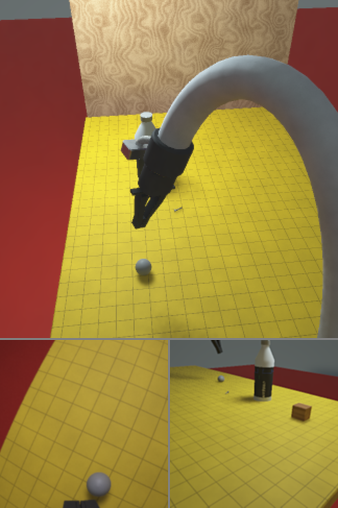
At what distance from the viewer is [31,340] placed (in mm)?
1074

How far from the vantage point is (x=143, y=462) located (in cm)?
24.6

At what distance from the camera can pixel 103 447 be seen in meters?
0.259

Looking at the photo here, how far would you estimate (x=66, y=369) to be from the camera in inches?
11.43

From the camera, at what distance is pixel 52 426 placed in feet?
0.912

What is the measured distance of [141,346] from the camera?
27.5cm

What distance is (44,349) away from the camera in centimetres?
103.9

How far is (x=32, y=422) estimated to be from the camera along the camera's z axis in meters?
0.285

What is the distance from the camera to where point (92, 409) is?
10.68 inches
